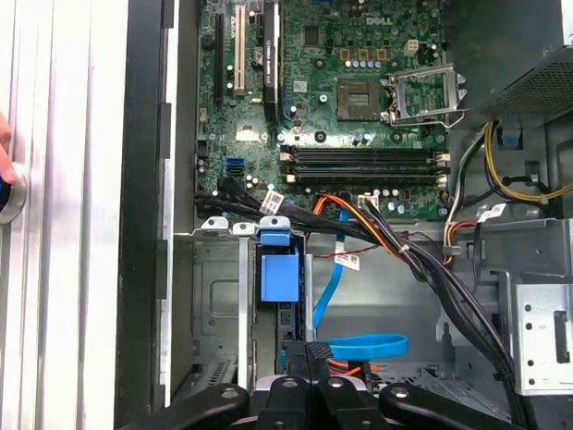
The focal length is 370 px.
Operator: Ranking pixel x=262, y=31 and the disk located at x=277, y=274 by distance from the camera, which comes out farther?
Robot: Pixel x=262, y=31
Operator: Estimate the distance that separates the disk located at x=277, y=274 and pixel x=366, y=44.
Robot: 0.274 metres
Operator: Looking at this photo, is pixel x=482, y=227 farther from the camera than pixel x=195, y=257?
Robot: Nope
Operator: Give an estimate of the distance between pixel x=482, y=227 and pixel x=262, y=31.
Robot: 0.272 metres
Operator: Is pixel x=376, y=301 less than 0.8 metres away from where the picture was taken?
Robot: Yep
